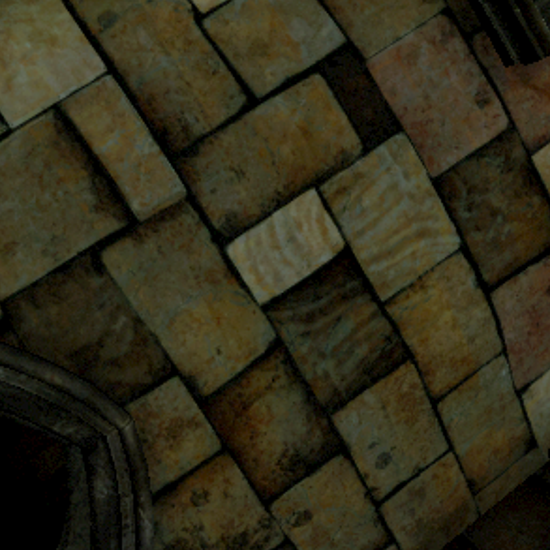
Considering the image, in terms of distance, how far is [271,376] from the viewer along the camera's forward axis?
8.10 feet

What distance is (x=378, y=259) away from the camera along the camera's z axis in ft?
8.54

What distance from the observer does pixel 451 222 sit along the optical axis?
8.93ft

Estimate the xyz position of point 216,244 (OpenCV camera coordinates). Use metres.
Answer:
(-0.24, -0.12, 2.35)

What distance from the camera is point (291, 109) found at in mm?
2458

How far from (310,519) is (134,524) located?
82 cm

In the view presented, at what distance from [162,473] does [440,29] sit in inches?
83.9

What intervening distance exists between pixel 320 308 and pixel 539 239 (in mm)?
1072

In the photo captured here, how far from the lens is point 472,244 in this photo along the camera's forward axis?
278 cm

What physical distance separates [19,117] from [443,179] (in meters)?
1.74

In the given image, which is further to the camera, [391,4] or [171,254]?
[391,4]

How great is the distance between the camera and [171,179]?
7.52 feet

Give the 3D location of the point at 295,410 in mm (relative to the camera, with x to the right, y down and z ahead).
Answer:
(66, 561, 2532)

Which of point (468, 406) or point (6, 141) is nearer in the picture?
point (6, 141)

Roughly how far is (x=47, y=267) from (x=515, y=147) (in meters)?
2.01

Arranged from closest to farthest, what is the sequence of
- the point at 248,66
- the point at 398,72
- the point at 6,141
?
the point at 6,141 < the point at 248,66 < the point at 398,72

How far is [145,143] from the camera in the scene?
2.28 meters

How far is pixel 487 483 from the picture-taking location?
318cm

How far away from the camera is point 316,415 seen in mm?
2576

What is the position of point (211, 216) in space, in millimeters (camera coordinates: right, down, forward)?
(-263, -225, 2344)

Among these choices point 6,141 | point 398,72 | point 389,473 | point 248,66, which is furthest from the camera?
point 389,473

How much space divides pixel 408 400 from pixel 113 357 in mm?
1319

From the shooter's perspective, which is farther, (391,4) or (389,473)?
(389,473)
